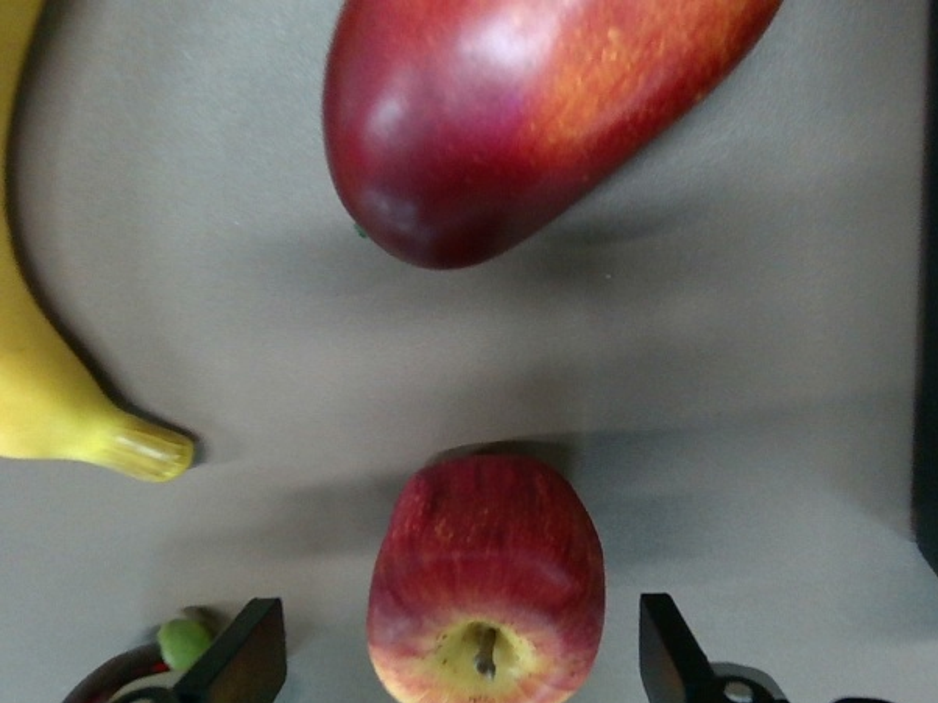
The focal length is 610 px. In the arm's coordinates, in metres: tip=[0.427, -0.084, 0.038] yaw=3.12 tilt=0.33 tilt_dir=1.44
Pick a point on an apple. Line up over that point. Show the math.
Apple: at (485, 594)
Where the gripper would land: (465, 609)
Error right in the picture ≈ 0.006 m
Error up in the picture ≈ 0.013 m
Picture right, in the arm's axes = (cos(yaw), sin(yaw)) = (cos(3.12), sin(3.12)) = (-1.000, 0.022)
Picture up, in the arm's axes = (-sin(yaw), cos(yaw)) = (-0.022, -1.000)
Move = error right * picture right + error up * picture up = 0.006 * (-1.000, 0.022) + 0.013 * (-0.022, -1.000) = (-0.006, -0.013) m
New position = tip + move = (0.427, -0.084) + (-0.006, -0.013) = (0.421, -0.097) m
Length of the move = sqrt((-0.006)^2 + (-0.013)^2) = 0.014 m
Already lined up (within 0.02 m)? 0.014 < 0.02, so yes
